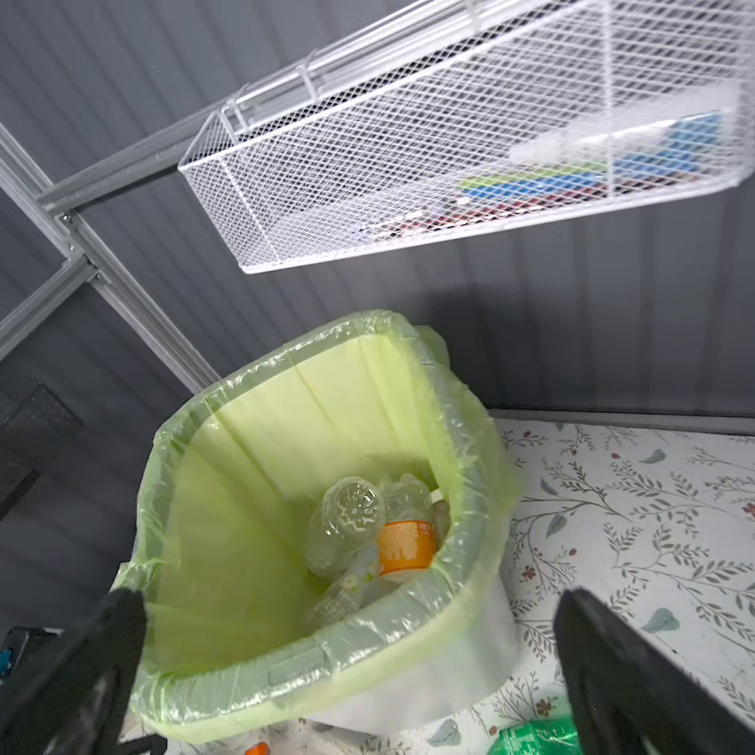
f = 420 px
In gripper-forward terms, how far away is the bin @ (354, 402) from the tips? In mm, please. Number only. 306
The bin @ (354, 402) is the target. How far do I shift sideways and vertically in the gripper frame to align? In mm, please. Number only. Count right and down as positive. 7, 134
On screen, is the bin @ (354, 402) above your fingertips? yes
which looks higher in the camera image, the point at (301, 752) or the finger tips the finger tips
